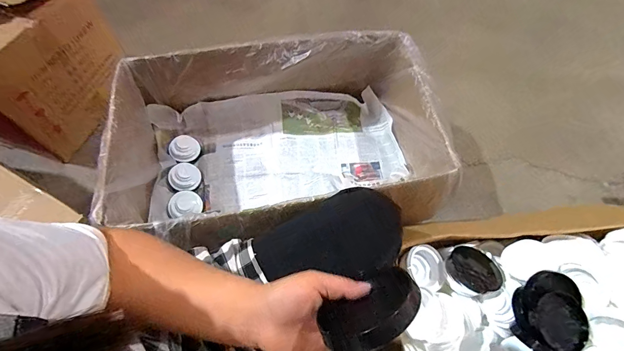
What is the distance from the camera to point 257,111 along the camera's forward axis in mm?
981

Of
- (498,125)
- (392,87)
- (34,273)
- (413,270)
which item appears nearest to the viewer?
(34,273)

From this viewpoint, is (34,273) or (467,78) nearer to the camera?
(34,273)

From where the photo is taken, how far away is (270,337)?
0.31 metres

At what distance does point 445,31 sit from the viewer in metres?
1.33

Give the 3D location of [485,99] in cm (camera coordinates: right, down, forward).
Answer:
(62.6, -27.3, 121.0)

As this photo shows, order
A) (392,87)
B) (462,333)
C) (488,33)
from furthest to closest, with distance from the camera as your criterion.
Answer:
(488,33), (392,87), (462,333)

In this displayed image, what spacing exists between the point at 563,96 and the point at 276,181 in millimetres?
1110

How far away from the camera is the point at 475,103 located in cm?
119.5

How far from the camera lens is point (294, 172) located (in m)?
0.94

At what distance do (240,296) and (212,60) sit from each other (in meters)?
0.64

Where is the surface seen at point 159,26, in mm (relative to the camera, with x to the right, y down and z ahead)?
(-726, -707, 1594)

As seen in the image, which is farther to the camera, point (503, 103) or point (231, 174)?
point (503, 103)

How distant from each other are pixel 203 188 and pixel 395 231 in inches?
23.29

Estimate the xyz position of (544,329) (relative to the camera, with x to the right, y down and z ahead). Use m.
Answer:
(0.350, 0.232, 0.505)

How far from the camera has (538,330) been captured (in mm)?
506

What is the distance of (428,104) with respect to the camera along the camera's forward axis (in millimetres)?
745

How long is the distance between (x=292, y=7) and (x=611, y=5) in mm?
1386

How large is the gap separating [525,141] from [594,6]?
864 mm

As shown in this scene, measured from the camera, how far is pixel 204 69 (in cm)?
80.9

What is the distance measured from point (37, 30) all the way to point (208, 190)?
0.53 metres

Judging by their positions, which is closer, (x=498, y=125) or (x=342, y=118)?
(x=342, y=118)

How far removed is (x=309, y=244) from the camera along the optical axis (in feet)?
1.70
